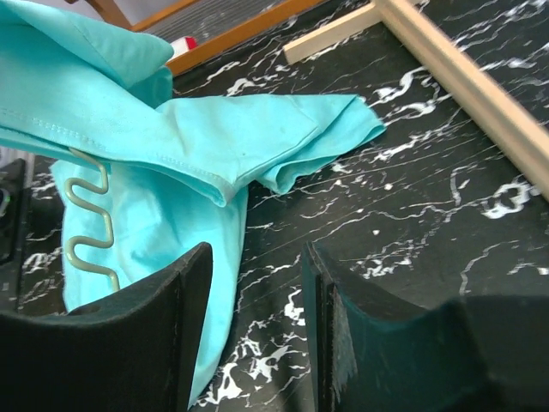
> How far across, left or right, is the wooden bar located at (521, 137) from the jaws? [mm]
208 mm to the right.
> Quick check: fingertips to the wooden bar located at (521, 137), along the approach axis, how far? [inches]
5.1 in.
